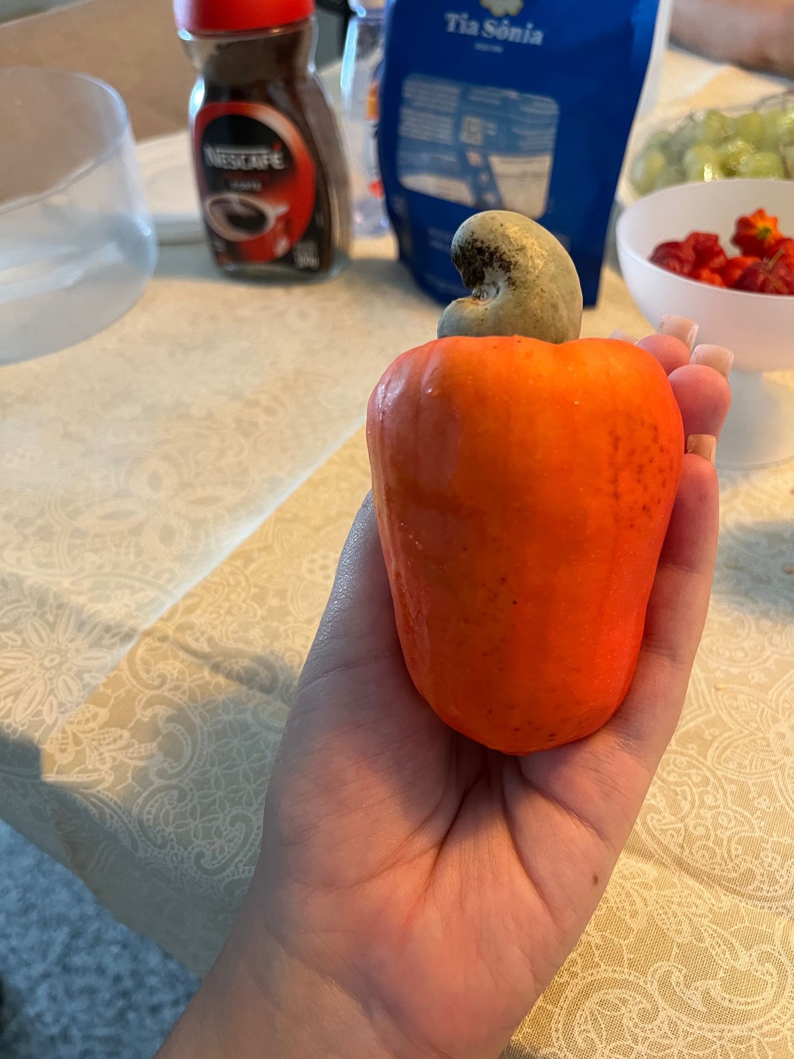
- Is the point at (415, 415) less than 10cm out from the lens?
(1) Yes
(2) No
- (2) No
